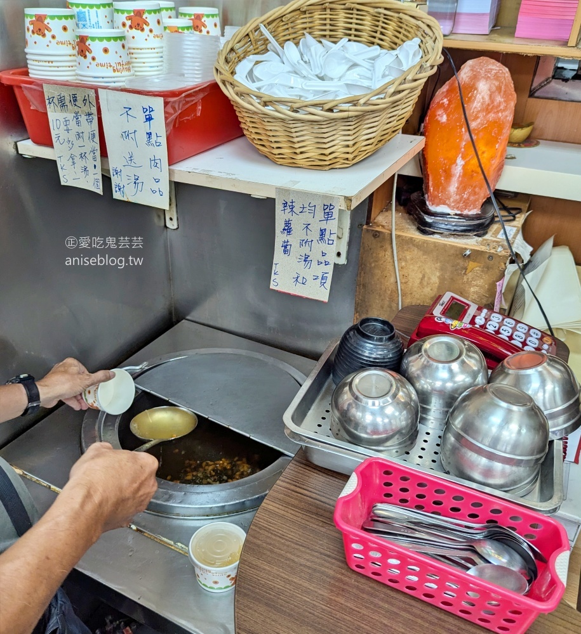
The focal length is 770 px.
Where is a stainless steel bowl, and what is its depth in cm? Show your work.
Position in the image: (496, 438)
Opposite edges: (456, 401), (536, 477)
Apparent size = sqrt((536 - 456)^2 + (477 - 401)^2) = 110 px
Physical size ≈ 12.0 cm
Depth = focal length * physical size / apparent size = 770 * 12.0 / 110 = 84.0 cm
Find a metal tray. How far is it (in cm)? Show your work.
Position in the image: (421, 454)
Opposite edges: (286, 410), (562, 496)
Apparent size = sqrt((562 - 286)^2 + (496 - 410)^2) = 289 px
Physical size ≈ 34.0 cm
Depth = focal length * physical size / apparent size = 770 * 34.0 / 289 = 90.6 cm
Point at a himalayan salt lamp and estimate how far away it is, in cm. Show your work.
Position in the image: (455, 142)
Opposite edges: (446, 212), (489, 58)
Apparent size = sqrt((489 - 446)^2 + (212 - 58)^2) = 160 px
Physical size ≈ 24.2 cm
Depth = focal length * physical size / apparent size = 770 * 24.2 / 160 = 116.5 cm
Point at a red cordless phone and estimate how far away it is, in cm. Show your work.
Position in the image: (481, 328)
Opposite edges: (425, 314), (556, 349)
Apparent size = sqrt((556 - 425)^2 + (349 - 314)^2) = 136 px
Physical size ≈ 18.5 cm
Depth = focal length * physical size / apparent size = 770 * 18.5 / 136 = 104.7 cm
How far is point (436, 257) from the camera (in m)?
1.22
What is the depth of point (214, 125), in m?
1.06
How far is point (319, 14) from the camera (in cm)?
105.8
